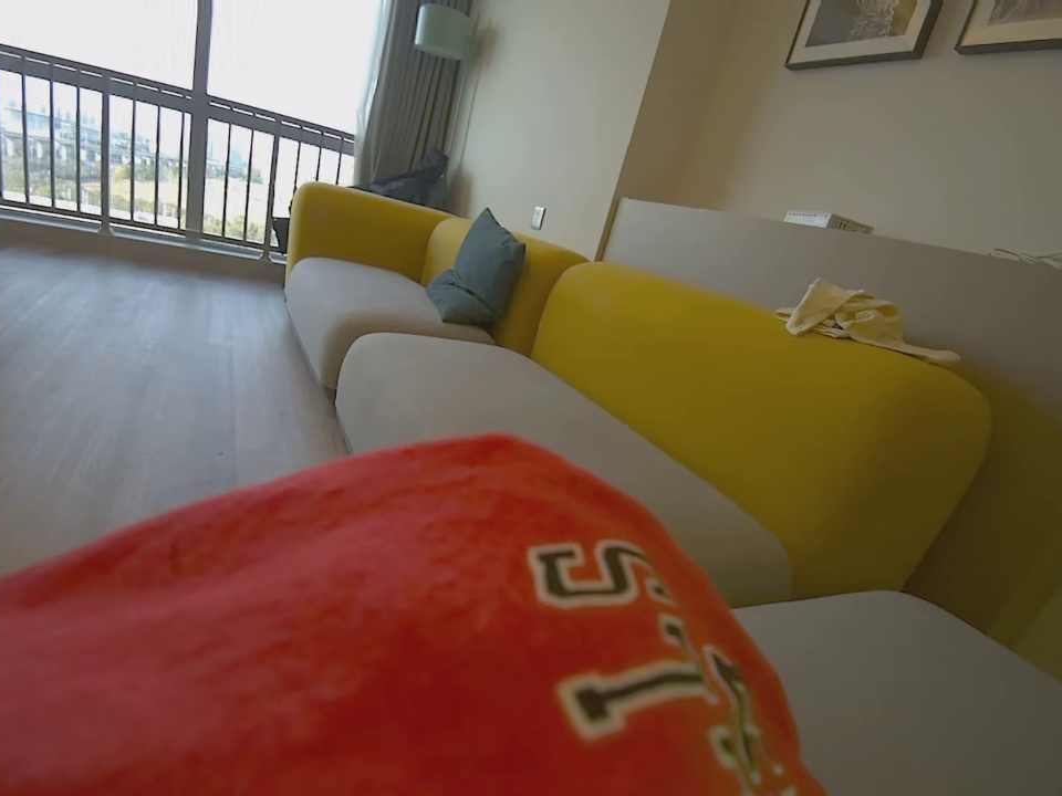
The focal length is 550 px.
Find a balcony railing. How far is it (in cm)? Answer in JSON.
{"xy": [85, 142], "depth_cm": 268.7}
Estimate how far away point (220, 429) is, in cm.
147.9
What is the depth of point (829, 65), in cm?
150.0
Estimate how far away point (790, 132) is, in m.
1.600
